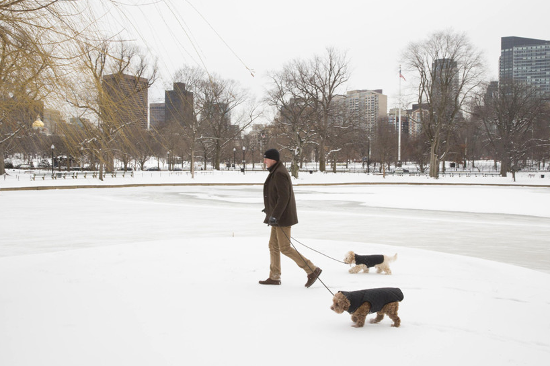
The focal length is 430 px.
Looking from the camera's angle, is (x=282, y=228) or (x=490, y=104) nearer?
(x=282, y=228)

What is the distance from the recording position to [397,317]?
13.8 ft

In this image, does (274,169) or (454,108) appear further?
(454,108)

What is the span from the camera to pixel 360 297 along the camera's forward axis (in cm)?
413

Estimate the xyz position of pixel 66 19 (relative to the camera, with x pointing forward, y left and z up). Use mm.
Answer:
(3222, 1577, 1232)

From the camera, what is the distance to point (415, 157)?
7304 centimetres

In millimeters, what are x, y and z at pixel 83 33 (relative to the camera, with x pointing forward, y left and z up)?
(3276, 1469, 1149)

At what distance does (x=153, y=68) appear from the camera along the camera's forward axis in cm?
371

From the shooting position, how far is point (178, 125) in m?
3.85

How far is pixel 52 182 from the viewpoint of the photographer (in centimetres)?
3502

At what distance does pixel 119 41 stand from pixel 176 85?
0.56 metres

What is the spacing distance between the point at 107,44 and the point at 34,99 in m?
0.76

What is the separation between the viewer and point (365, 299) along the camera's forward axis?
4107 mm

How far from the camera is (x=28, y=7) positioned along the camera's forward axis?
10.4 feet

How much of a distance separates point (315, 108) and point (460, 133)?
35.0 m

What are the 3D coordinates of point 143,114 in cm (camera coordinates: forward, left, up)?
(369, 113, 60)

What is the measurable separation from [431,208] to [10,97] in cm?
1719

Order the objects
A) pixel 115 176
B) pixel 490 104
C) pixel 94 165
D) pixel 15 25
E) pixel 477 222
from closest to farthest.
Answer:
pixel 15 25 < pixel 94 165 < pixel 477 222 < pixel 115 176 < pixel 490 104

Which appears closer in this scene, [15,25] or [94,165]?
[15,25]

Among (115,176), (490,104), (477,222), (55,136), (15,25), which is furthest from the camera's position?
(490,104)

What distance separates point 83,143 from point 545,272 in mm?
7386

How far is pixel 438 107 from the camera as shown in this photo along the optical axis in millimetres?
46394

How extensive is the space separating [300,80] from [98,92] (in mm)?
45574
